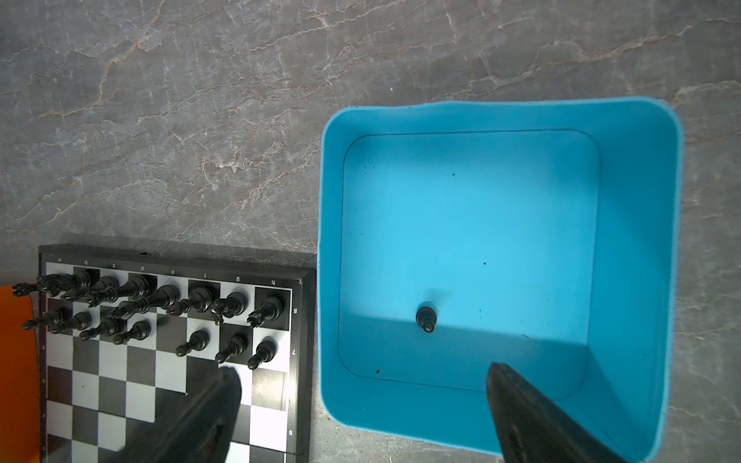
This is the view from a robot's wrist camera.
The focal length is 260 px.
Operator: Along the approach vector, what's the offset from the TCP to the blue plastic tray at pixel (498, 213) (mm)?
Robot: 115mm ahead.
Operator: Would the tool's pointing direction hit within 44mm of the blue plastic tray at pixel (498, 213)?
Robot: no
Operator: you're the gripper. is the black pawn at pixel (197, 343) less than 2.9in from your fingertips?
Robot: no
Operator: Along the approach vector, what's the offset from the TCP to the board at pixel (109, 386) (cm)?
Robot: The board at pixel (109, 386): 9.6cm.
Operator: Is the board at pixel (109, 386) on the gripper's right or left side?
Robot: Left, I think.
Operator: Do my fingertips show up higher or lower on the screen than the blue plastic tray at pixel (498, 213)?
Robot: The fingertips are lower in the 2D image.
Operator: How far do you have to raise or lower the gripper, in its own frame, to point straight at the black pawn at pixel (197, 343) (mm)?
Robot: It's 87mm down in the gripper's frame.
